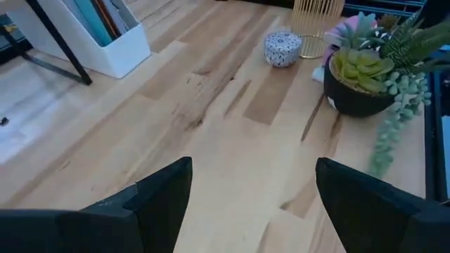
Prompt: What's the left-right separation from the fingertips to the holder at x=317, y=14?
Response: From here, 160 mm to the right.

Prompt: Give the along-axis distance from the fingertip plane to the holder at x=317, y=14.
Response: Approx. 382 mm.

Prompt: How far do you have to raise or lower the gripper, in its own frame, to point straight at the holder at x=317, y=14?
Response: Move 113 mm up.

